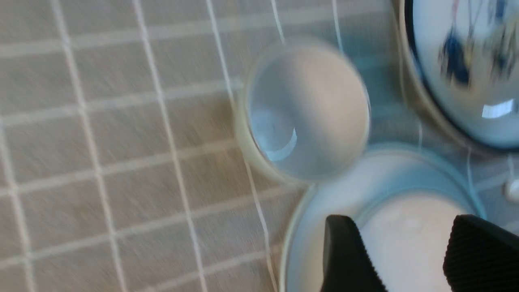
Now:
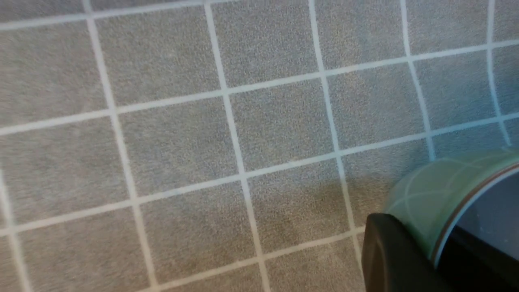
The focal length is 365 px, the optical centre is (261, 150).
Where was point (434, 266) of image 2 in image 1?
on the gripper
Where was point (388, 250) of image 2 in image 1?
on the gripper
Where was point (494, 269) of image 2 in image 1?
on the gripper
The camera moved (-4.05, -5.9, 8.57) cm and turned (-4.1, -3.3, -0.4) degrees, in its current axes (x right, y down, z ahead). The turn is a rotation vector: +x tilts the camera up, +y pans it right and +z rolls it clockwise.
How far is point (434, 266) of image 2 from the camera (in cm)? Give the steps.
Match in image 1: it moves with the camera, so can't triangulate
Estimated depth: about 9.5 cm
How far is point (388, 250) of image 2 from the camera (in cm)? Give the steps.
Match in image 1: it moves with the camera, so can't triangulate
Estimated depth: about 9.4 cm
